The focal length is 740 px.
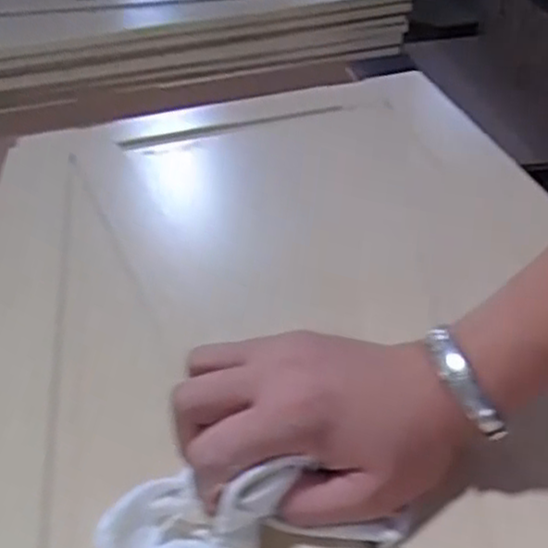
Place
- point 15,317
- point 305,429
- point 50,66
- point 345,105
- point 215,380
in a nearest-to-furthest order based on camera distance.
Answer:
1. point 305,429
2. point 215,380
3. point 15,317
4. point 345,105
5. point 50,66

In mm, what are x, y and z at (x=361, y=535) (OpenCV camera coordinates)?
(36, 108, 306)

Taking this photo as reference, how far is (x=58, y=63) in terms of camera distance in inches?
41.40

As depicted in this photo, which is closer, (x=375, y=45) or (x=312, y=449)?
(x=312, y=449)

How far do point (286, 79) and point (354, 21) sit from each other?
13.0 centimetres

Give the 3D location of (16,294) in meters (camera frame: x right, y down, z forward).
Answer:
(-0.170, 0.014, 0.482)

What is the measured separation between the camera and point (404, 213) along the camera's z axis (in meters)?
0.582

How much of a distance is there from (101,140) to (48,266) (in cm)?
20.0

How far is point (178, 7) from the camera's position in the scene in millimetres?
1176

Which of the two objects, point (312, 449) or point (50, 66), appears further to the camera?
point (50, 66)

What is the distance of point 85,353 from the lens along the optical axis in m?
0.433

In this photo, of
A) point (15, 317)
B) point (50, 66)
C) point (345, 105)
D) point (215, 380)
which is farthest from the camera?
point (50, 66)

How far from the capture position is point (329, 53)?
3.664 ft

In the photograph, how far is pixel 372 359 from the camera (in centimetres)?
33.4

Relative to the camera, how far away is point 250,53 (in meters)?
1.070

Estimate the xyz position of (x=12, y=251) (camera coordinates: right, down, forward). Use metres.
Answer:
(-0.188, -0.016, 0.526)

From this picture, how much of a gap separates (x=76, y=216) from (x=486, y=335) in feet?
1.140

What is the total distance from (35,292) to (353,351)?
0.791 ft

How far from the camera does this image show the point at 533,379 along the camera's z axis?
307 millimetres

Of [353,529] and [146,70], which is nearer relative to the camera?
[353,529]

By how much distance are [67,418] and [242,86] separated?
2.627 feet

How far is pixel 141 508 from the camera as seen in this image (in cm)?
31.9

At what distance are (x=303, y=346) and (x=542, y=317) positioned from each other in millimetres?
101
